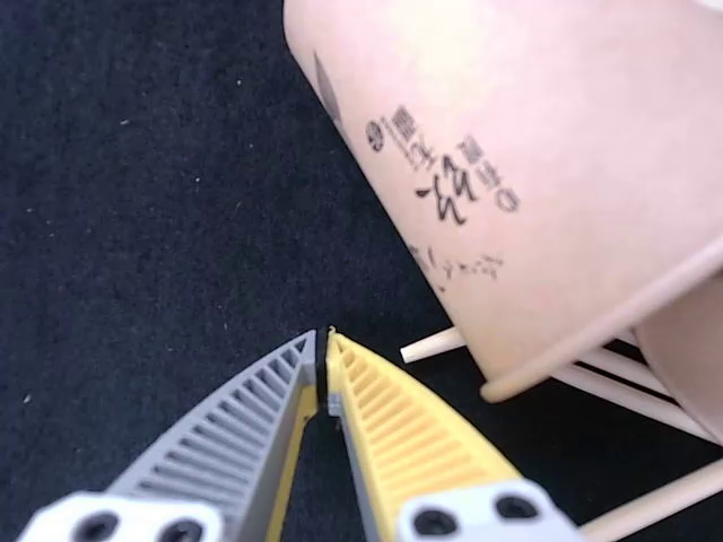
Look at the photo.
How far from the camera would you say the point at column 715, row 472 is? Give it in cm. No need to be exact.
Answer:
12
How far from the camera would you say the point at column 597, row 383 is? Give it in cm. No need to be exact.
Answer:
13
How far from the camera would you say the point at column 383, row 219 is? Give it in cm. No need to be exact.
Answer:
13
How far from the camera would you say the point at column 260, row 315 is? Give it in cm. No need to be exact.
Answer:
13
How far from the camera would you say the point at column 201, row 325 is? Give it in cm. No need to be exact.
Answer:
13
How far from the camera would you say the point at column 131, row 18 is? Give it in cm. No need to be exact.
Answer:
14
